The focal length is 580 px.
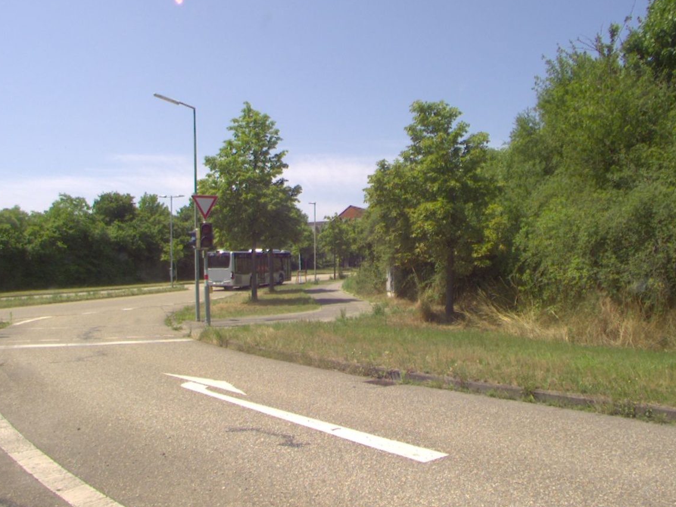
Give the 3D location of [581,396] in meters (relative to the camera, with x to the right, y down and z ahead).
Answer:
(2.90, 1.64, 7.01)

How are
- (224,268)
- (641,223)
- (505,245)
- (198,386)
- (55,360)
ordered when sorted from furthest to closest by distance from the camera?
(224,268)
(505,245)
(641,223)
(55,360)
(198,386)

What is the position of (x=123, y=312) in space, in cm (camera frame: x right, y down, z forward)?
(-953, 252, 2552)

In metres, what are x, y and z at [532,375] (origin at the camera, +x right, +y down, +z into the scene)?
(2.64, 1.59, 7.96)

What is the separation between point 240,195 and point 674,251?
66.3ft

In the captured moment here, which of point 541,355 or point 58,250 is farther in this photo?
point 58,250

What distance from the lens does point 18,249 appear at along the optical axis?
5683 cm

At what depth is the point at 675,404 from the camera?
6446 millimetres

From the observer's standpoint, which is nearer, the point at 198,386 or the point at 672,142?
the point at 198,386

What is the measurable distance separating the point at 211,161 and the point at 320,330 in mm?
15122

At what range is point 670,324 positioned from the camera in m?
12.8

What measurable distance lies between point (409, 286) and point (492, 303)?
7.21 metres

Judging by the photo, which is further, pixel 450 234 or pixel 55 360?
pixel 450 234

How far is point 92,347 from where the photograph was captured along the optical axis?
1312cm

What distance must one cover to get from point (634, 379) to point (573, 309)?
21.0ft

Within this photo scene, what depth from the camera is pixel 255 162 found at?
28.9 metres

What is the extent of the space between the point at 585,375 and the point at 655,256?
6.02 meters

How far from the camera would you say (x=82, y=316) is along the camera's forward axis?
75.4ft

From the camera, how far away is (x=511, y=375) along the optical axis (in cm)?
803

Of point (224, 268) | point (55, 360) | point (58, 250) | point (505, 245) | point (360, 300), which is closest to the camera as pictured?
point (55, 360)

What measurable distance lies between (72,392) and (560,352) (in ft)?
26.8

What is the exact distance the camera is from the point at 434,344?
11.8 metres

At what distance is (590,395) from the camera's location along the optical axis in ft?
22.9
